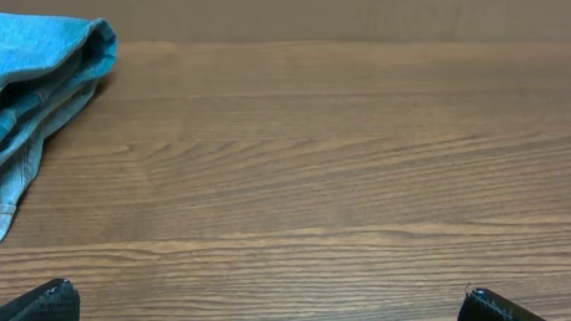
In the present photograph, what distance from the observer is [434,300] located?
0.911ft

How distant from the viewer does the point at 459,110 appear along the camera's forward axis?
0.48 metres

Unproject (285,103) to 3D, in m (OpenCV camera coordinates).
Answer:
(0.000, -0.065, 0.466)

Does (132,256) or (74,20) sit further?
(74,20)

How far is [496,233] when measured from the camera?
331 mm

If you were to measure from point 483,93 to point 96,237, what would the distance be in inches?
18.53

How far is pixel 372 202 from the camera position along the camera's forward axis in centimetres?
34.9

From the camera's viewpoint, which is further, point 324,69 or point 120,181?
point 324,69

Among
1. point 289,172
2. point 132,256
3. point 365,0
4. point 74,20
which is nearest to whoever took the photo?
point 132,256

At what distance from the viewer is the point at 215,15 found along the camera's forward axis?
0.57 metres

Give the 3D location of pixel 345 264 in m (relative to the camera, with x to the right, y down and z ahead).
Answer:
(0.043, 0.076, 0.296)

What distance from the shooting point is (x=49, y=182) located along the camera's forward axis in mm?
338

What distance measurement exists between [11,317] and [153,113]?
381 mm

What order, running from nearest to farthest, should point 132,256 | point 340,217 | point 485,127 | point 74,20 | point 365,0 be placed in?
point 132,256 → point 340,217 → point 74,20 → point 485,127 → point 365,0

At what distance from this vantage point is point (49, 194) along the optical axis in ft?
1.07

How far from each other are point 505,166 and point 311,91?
0.22m

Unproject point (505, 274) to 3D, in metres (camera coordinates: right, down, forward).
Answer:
(0.161, 0.083, 0.299)

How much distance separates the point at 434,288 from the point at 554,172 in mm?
209

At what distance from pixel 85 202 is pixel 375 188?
0.25 m

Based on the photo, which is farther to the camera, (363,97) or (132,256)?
(363,97)

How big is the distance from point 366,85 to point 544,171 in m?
0.22

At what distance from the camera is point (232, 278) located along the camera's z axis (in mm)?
279

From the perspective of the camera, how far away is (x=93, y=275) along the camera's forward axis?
0.890 ft
